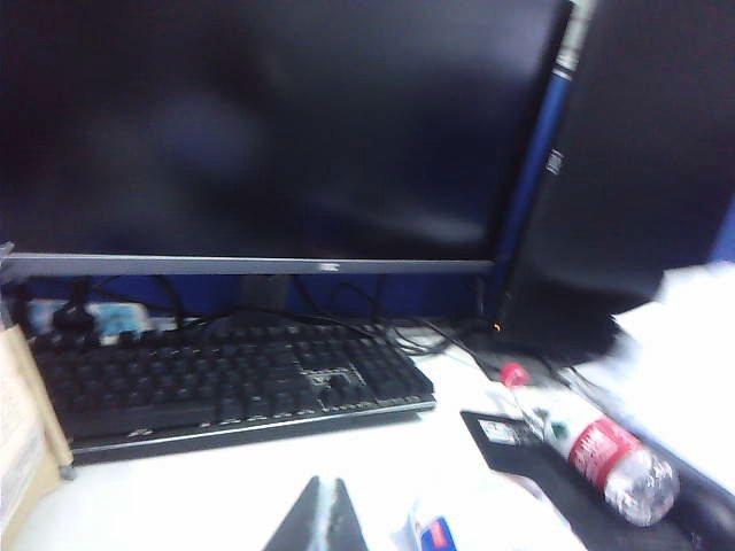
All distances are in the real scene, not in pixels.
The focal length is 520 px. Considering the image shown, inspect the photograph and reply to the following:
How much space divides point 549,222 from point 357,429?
0.386 meters

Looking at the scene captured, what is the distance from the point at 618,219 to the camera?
73.1 cm

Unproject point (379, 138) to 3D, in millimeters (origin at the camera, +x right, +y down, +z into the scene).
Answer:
(2, -145, 545)

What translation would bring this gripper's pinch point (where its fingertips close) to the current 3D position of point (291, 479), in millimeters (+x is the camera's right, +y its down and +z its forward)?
(-63, 133, 345)

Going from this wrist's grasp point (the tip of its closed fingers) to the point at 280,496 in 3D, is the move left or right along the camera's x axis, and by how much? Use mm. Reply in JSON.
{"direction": "left", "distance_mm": 68}

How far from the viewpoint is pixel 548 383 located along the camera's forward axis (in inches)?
28.87

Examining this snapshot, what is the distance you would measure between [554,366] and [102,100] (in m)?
0.668

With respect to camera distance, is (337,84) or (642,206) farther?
(642,206)

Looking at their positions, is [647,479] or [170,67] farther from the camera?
[647,479]

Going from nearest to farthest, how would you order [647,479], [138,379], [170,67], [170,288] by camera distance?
[170,67] → [138,379] → [647,479] → [170,288]

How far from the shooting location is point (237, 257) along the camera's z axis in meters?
0.485

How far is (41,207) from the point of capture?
1.232 feet

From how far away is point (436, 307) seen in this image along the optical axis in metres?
0.846

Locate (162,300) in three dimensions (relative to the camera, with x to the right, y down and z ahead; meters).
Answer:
(-0.256, 0.028, 0.622)

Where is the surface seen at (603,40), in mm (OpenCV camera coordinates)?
(274, -287, 636)

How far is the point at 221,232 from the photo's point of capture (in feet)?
1.534

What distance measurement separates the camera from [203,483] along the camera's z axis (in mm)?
411

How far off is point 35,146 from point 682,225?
30.96 inches

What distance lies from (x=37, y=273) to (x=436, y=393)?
44.4 centimetres

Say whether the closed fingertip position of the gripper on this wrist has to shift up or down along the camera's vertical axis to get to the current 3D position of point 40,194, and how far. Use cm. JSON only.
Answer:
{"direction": "up", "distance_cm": 9.7}

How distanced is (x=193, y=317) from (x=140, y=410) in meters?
0.244

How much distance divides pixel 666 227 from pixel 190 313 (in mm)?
667

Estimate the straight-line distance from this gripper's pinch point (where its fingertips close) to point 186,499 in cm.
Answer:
35.0

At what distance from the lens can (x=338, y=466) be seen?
1.543 feet

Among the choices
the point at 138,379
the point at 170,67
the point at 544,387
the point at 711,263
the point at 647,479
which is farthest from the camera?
the point at 711,263

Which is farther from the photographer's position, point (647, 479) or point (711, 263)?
point (711, 263)

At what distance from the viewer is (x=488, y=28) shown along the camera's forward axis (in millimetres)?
587
